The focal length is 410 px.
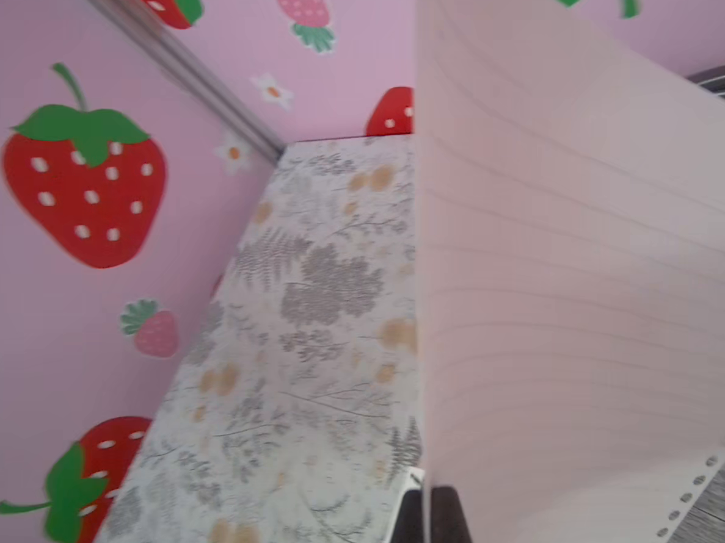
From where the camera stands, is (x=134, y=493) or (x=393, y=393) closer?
(x=393, y=393)

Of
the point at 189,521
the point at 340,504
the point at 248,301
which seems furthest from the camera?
the point at 248,301

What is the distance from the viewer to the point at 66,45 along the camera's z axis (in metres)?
0.582

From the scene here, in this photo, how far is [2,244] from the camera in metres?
0.559

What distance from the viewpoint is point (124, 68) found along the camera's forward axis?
629 millimetres

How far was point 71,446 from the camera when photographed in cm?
61.2

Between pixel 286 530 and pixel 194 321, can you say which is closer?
pixel 286 530

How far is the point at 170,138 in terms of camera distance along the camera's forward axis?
67.6 cm

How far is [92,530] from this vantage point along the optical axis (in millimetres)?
629

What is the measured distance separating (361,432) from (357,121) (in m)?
0.402

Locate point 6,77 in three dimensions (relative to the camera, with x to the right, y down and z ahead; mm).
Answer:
(-396, -205, 549)

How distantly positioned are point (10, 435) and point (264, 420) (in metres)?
0.358

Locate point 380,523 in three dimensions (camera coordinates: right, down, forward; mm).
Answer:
(16, 188, 324)

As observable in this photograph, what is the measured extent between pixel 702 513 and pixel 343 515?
0.261 m

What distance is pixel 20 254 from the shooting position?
1.872 feet

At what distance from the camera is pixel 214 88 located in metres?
0.673

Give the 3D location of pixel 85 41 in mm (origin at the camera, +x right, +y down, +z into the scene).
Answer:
(-340, -269, 594)

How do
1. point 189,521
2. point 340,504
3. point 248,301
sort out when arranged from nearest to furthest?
point 340,504
point 189,521
point 248,301

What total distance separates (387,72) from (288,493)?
0.436 metres

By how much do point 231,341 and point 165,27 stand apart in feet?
1.297

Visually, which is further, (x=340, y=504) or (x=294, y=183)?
(x=294, y=183)

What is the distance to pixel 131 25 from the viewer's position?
61.9 cm

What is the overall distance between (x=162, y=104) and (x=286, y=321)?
39.5 cm
